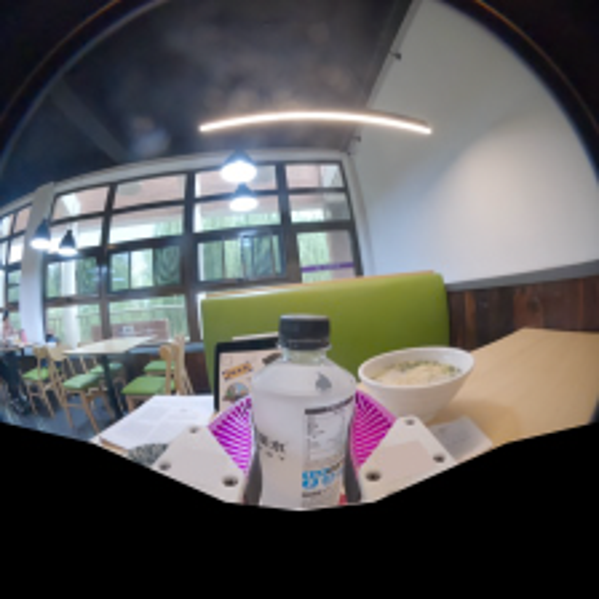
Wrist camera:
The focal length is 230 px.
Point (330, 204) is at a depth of 3.2 meters.
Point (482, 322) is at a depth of 0.9 meters.
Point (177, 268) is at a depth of 2.7 meters.
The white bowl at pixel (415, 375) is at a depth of 0.3 meters.
